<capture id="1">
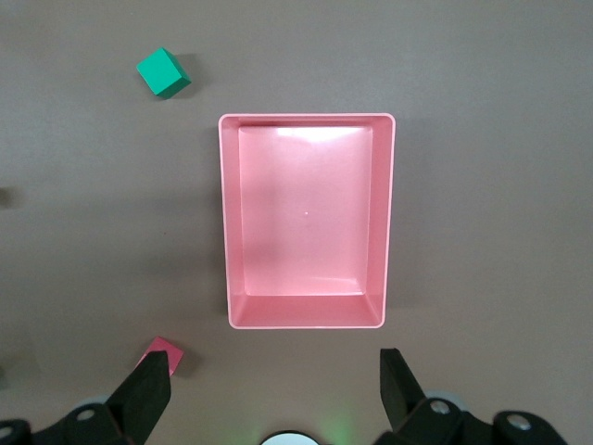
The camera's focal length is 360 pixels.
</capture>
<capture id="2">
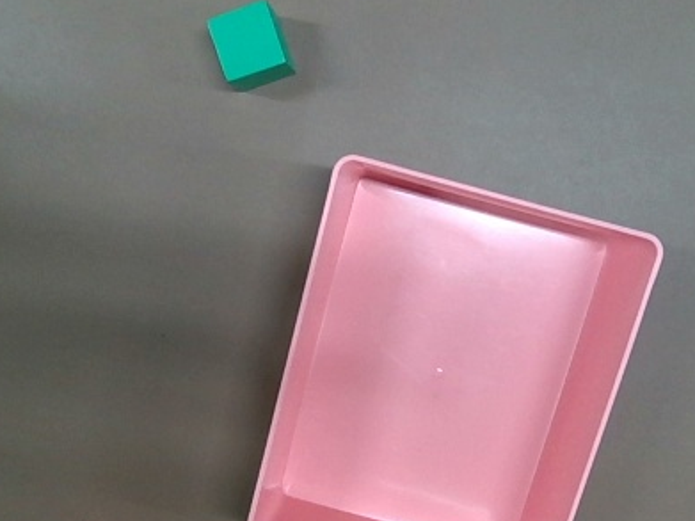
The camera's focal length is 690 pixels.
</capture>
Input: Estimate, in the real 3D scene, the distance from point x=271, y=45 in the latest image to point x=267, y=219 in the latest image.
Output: 14.3 centimetres
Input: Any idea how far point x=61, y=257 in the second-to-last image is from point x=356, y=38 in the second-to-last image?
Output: 62.4 centimetres
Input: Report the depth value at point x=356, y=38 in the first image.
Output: 55.0 centimetres
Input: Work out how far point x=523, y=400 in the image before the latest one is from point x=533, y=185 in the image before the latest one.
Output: 42.6 centimetres
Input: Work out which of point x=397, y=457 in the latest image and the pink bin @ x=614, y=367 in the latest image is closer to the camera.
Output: the pink bin @ x=614, y=367 in the latest image
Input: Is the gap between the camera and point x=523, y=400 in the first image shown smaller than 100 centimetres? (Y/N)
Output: Y
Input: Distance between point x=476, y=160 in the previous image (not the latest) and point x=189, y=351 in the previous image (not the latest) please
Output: 61.8 centimetres
